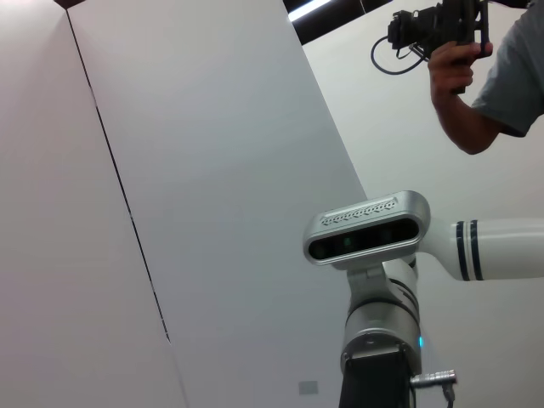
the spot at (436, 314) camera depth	6 feet
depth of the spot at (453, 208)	6 feet
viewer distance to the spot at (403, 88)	6 feet
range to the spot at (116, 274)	3 feet
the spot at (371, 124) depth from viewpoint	6 feet
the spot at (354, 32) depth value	7 feet
